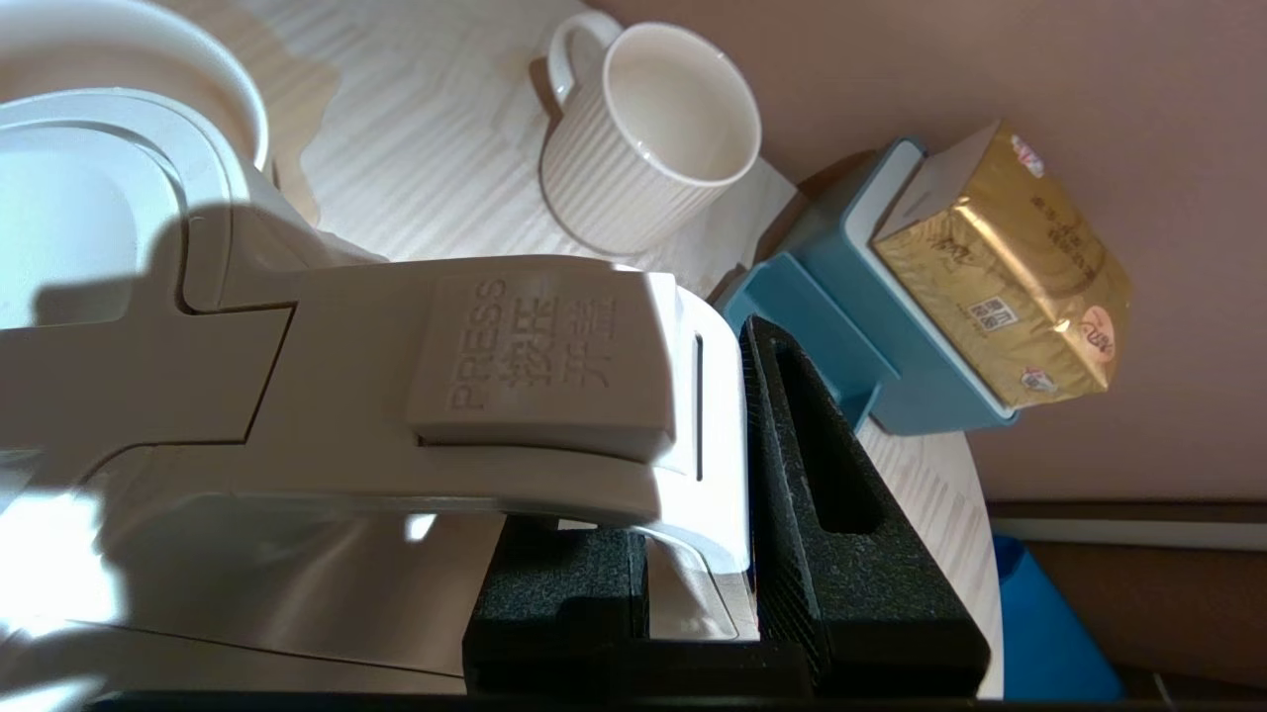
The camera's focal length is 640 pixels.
(1) Does a leftward nudge carry the gold packet at pixel 992,250 toward the centre or away from the centre of the image?
Solution: Toward the centre
(2) The gold packet at pixel 992,250 is not as close as the handle to which side edge of the photo, left or right?
Solution: Left
(3) With the camera turning rightward, would whatever is at the centre of the current view leave the shot earlier or later than the blue holder at pixel 825,290?
Solution: Earlier
